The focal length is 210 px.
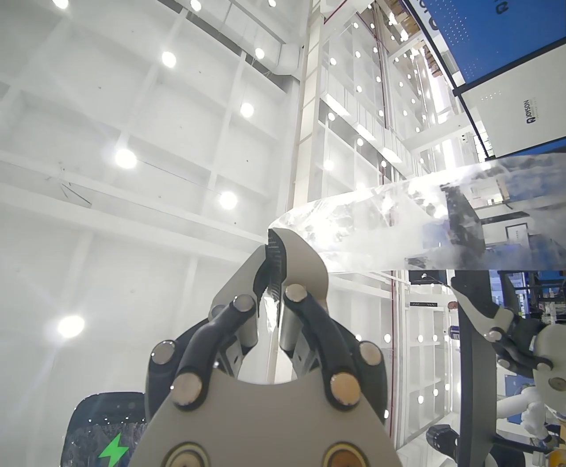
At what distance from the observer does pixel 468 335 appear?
0.486m

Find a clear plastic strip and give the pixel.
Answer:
(398, 221)

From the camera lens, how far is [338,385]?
0.210 ft

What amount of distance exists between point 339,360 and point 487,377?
2.427 feet

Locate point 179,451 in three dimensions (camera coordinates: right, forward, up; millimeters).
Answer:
(-32, 68, -70)

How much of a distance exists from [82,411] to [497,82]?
2971 mm

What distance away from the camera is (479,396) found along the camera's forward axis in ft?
1.495

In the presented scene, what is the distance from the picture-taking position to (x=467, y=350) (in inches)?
18.72

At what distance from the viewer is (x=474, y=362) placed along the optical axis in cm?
46.0

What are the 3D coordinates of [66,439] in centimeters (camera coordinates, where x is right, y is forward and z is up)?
(-34.2, 31.1, -32.5)

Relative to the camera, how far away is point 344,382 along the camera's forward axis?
6.5 centimetres

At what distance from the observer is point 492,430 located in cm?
50.5

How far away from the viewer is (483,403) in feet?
1.550
